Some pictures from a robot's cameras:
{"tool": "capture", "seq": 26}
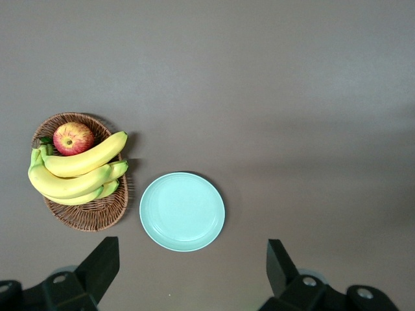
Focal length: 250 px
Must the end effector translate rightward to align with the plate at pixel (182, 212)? nope
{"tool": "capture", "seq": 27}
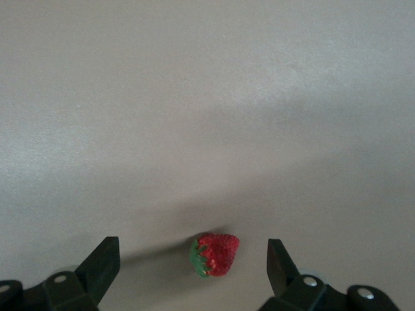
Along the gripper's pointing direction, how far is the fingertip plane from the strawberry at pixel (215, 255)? That'd be 13 mm.
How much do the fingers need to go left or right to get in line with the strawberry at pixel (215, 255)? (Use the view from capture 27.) 15 mm right, roughly.
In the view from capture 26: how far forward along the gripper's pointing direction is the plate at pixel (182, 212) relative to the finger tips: Around 430 mm forward.
